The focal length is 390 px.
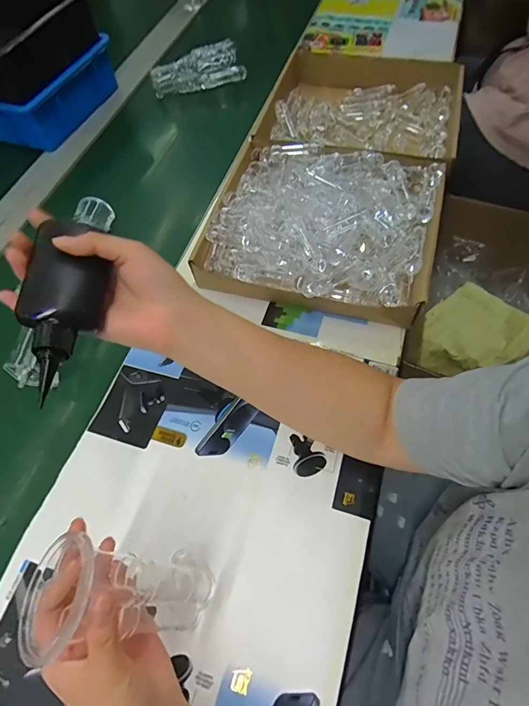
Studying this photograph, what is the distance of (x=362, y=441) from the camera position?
1.224 feet

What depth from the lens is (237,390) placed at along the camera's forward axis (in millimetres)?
345

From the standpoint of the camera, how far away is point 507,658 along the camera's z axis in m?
0.244

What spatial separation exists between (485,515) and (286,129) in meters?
0.662

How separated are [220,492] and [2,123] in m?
0.804

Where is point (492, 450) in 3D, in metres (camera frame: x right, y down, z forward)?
(0.163, 0.070, 0.280)

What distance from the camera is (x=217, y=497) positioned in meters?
0.418

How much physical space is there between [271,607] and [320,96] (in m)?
0.809

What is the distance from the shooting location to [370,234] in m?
0.512

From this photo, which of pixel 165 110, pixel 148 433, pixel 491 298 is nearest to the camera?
pixel 148 433

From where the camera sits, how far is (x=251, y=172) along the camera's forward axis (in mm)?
621

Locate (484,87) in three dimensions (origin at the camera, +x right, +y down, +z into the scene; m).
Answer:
(0.499, -0.604, 0.888)

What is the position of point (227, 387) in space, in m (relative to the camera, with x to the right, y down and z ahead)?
(-0.032, 0.030, 0.341)

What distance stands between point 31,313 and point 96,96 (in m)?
0.770

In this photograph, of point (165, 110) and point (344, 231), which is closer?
point (344, 231)

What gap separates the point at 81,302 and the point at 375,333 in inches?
14.17

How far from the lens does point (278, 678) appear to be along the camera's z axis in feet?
1.115

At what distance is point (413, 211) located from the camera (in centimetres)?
53.1

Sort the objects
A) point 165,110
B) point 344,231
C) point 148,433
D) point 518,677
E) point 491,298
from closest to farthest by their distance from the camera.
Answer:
point 518,677
point 148,433
point 344,231
point 491,298
point 165,110

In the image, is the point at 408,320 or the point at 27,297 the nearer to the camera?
the point at 27,297

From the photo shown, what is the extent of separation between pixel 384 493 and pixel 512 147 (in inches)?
28.14

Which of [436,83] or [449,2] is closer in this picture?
[436,83]

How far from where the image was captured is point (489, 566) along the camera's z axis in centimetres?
26.7
